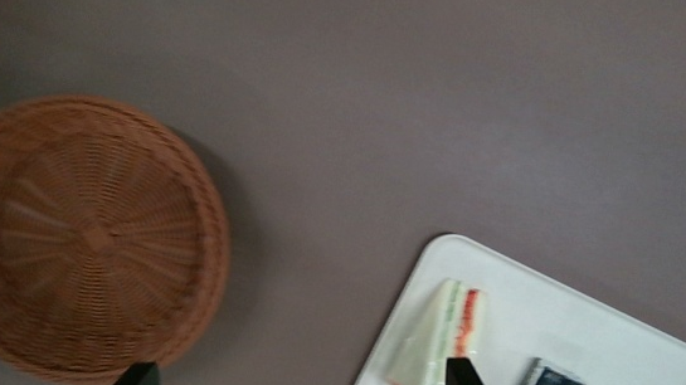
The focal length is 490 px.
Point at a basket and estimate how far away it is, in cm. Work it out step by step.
Pixel: (81, 233)
Edge pixels: (96, 98), (96, 383)
Apparent size = 383 - 98 = 285 px
Physical size ≈ 28.3 cm
Distance = focal length · physical size / apparent size = 490 · 28.3 / 285 = 48.7 cm
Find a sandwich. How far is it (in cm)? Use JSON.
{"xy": [436, 327], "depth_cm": 55.2}
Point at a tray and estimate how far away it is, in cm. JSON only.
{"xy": [616, 360], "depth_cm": 56.5}
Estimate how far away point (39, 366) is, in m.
0.491
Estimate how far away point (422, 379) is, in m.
0.559
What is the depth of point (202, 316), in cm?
48.7
